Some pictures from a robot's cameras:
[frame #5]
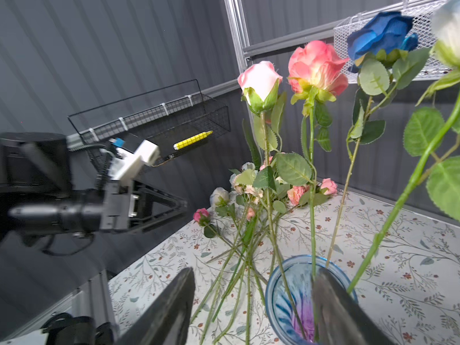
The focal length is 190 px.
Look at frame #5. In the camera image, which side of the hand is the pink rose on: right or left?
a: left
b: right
b
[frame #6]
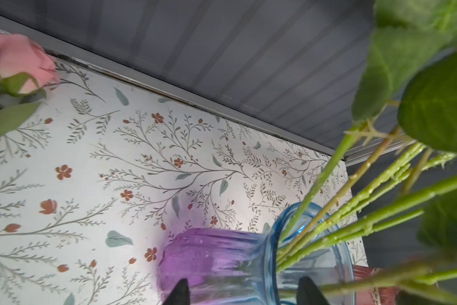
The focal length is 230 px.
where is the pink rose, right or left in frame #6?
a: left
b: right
a
